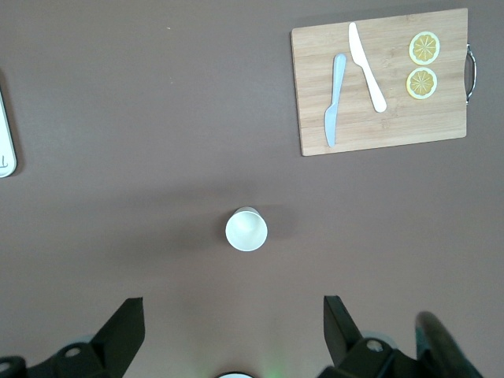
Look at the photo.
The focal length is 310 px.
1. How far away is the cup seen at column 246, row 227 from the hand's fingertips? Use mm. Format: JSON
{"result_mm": 410}
